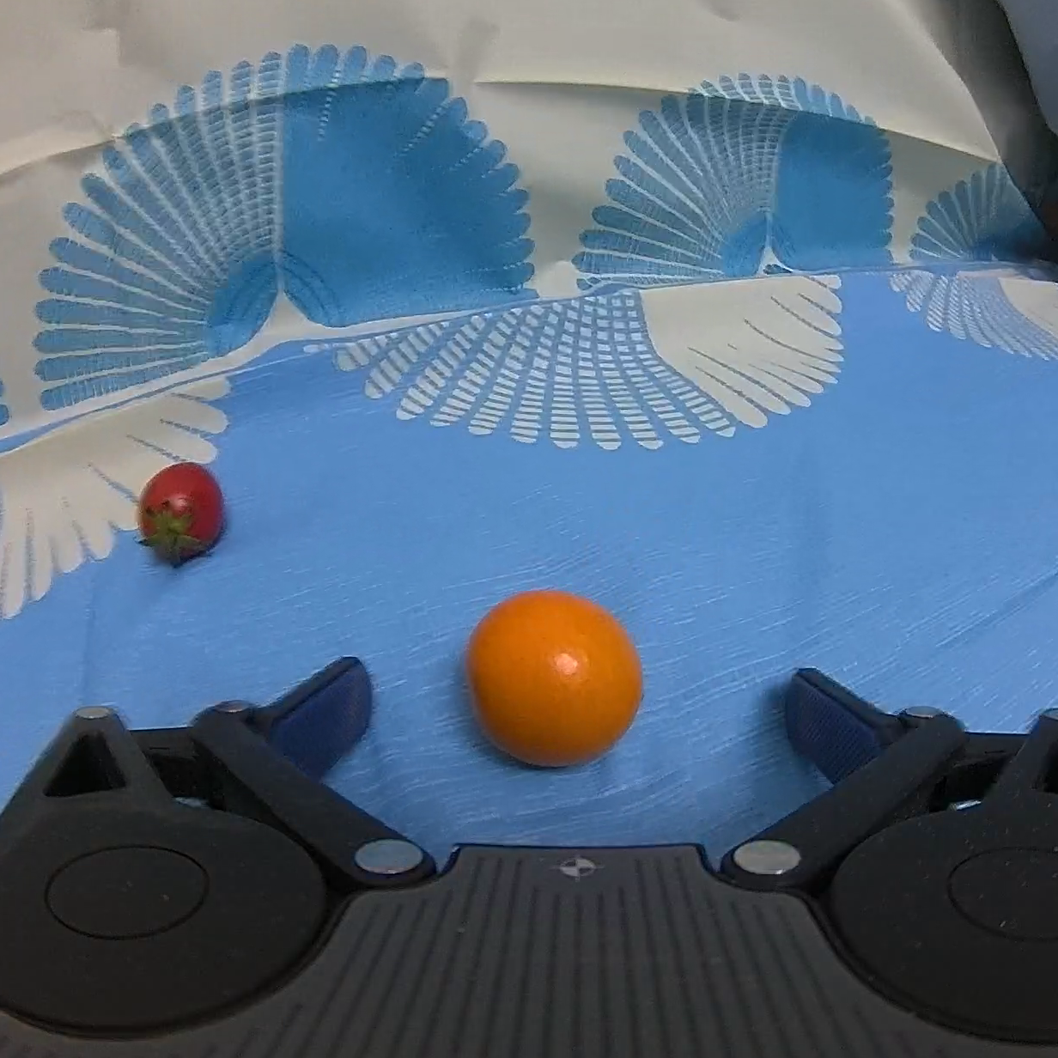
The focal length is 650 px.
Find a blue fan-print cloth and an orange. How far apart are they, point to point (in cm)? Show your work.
Blue fan-print cloth: at (921, 474), depth: about 21.7 cm
Orange: at (554, 671), depth: about 12.3 cm
Difference across the image: about 14.1 cm
Depth difference = 21.7 - 12.3 = 9.4 cm
Straight-line distance = sqrt(difference across the image^2 + depth difference^2) = sqrt(14.1^2 + 9.4^2) = 16.9 cm
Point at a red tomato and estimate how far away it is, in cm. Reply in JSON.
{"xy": [182, 501], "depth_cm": 17.0}
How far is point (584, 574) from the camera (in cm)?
17.9
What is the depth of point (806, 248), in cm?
39.3
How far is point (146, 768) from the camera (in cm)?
6.6
